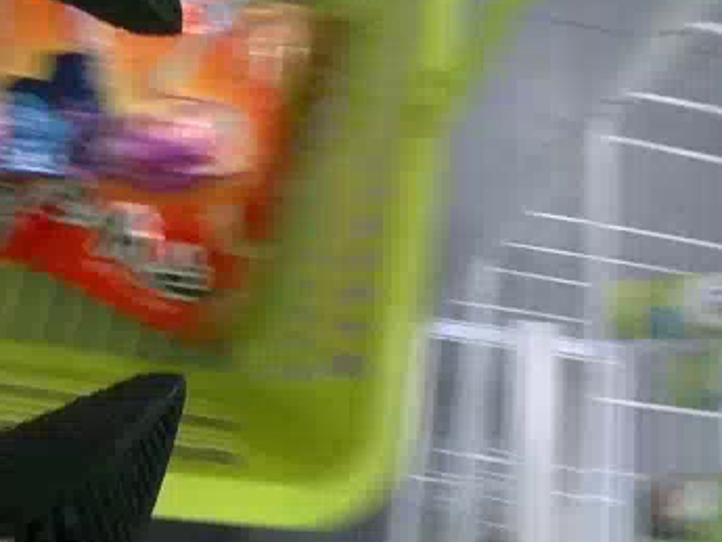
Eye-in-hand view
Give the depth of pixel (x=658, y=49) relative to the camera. Depth: 418 millimeters.
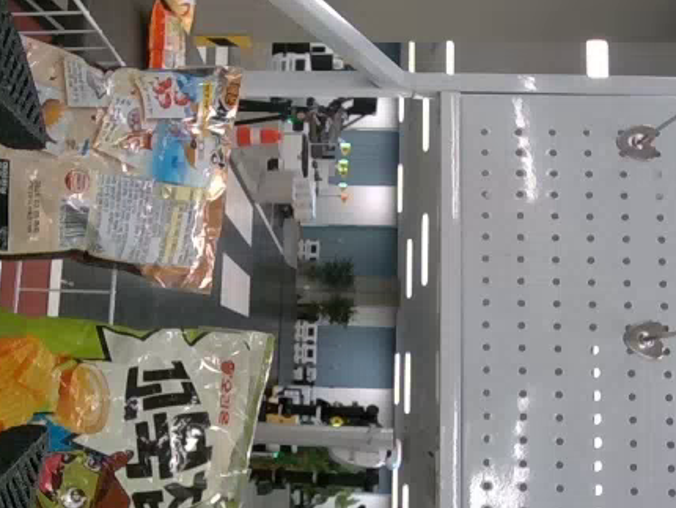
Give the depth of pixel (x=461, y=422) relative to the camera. Depth: 436 millimeters.
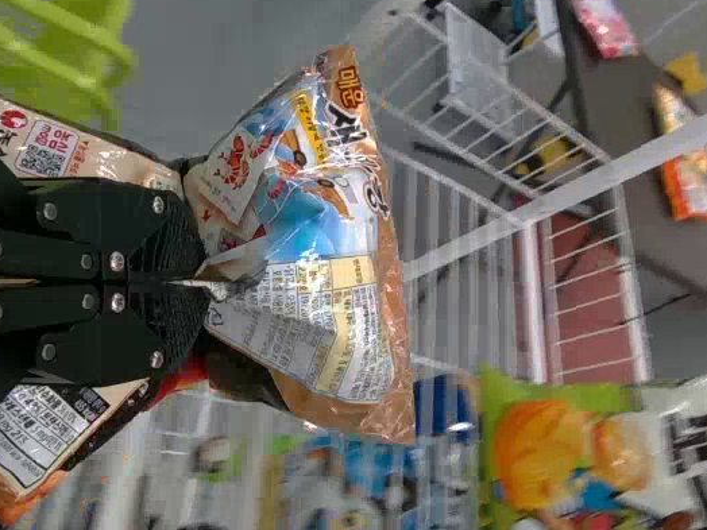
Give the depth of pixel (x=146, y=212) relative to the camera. Depth: 145 millimeters.
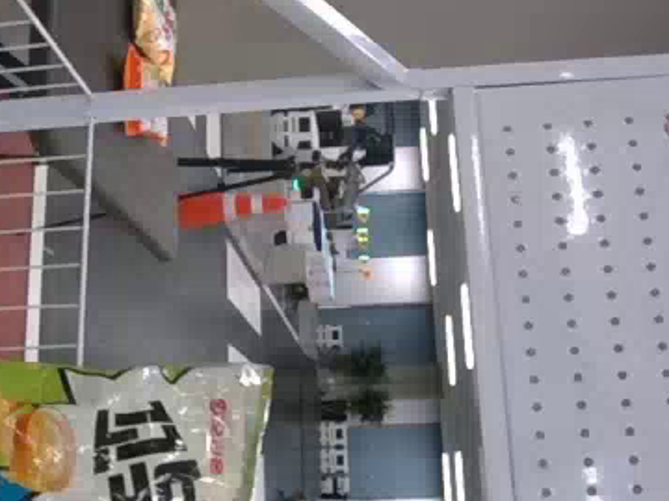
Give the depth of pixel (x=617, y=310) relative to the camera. Depth: 454 millimeters.
